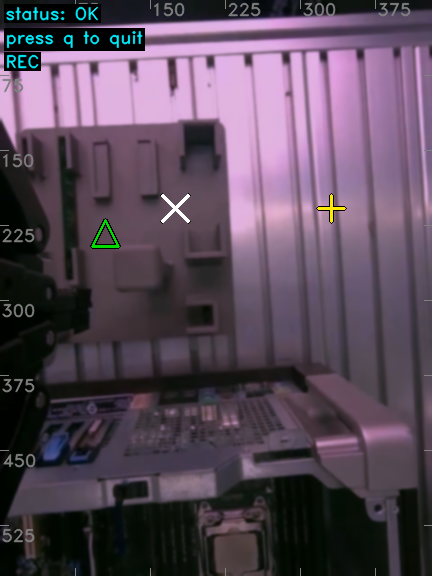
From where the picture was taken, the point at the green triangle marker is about 356 mm away.
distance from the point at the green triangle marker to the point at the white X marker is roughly 74 mm
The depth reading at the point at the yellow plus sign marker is 373 mm.
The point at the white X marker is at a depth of 358 mm.
